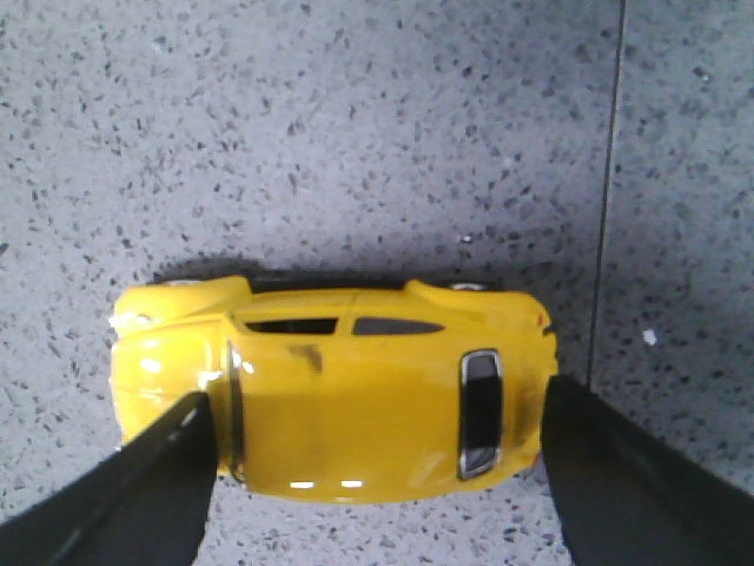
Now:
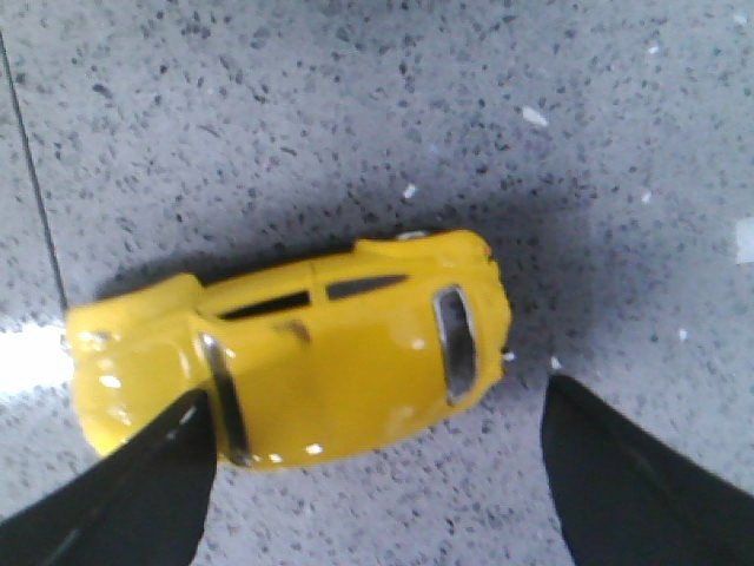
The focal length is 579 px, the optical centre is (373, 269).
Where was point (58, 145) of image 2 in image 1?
[643, 122]
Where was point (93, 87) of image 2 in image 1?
[694, 71]
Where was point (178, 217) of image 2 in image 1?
[735, 212]
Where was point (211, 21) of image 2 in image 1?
out of view
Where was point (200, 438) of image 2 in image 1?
on the gripper
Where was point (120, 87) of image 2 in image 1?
[719, 74]
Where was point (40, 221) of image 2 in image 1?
[602, 192]
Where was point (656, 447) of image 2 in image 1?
on the gripper
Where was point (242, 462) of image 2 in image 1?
moved
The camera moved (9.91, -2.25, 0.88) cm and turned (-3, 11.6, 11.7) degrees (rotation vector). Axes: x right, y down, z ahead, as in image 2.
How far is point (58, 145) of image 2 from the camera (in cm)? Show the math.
In image 1: (643, 122)
Lens distortion: small
Corrected for the turn = (643, 122) rotated by (3, -11.6, -11.7) degrees = (479, 62)
Disparity in x = 479 - 58 = 421 px
Pixels from centre = 479 - 373 = 106 px
Depth = (focal length * move right - pixels from centre * move ahead) / disparity = (579 * 9.91 - 106 * 0.88) / 421 = (5737.89 - 93.28) / 421 = 5644.61 / 421 = 13.4 cm
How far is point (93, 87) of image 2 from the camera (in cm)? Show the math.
In image 1: (694, 71)
Lens distortion: small
Corrected for the turn = (694, 71) rotated by (3, -11.6, -11.7) degrees = (515, 7)
Disparity in x = 515 - 93 = 422 px
Pixels from centre = 515 - 373 = 142 px
Depth = (focal length * move right - pixels from centre * move ahead) / disparity = (579 * 9.91 - 142 * 0.88) / 422 = (5737.89 - 124.96) / 422 = 5612.93 / 422 = 13.3 cm
